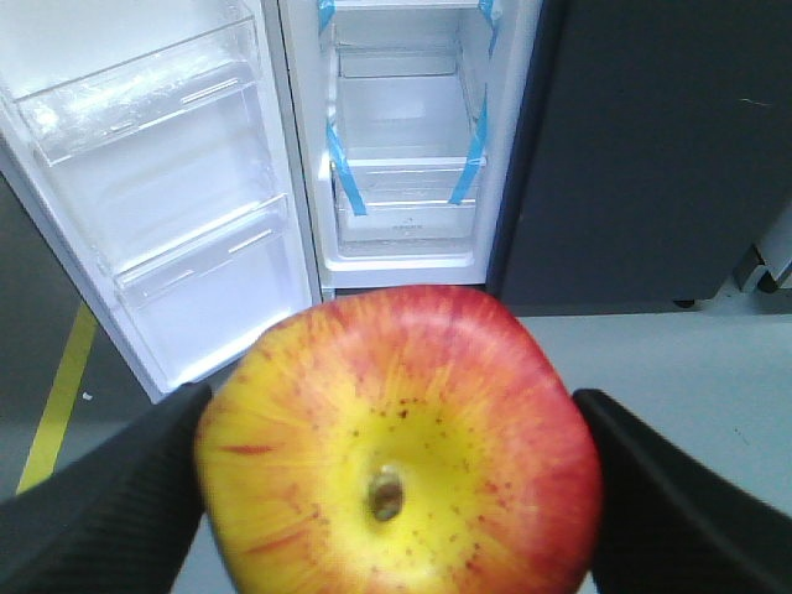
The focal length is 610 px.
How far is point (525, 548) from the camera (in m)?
0.092
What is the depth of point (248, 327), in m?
1.191
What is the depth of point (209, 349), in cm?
115.5
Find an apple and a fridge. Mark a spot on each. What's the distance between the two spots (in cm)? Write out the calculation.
Apple: at (394, 444), depth ≈ 9.9 cm
Fridge: at (224, 163), depth ≈ 88.9 cm
Difference in the image plane ≈ 31.3 cm
Depth difference = 88.9 - 9.9 = 79.0 cm
Distance = √(difference in the image plane² + depth difference²) = √(31.3² + 79.0²) = 85.0 cm
